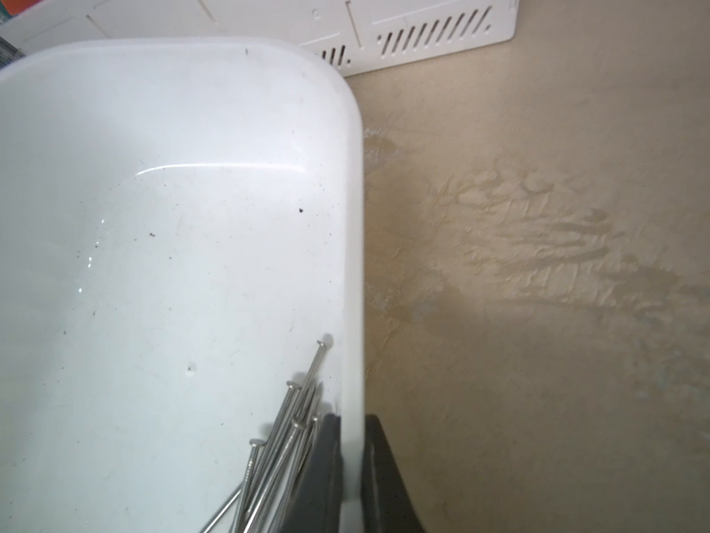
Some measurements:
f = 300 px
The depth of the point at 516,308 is 125 millimeters.
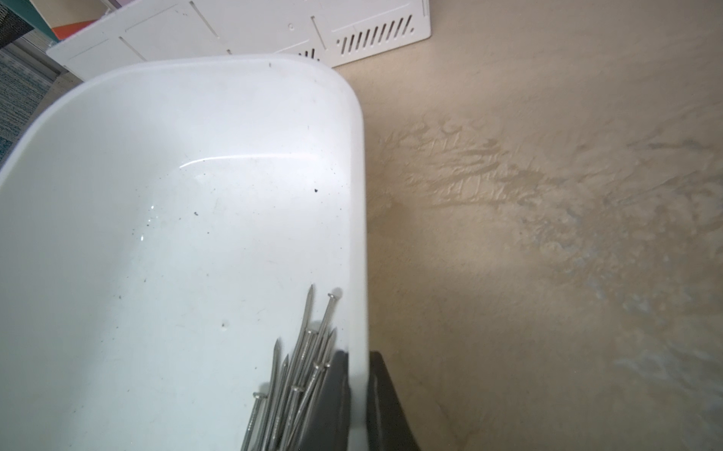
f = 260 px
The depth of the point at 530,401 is 107 millimeters.
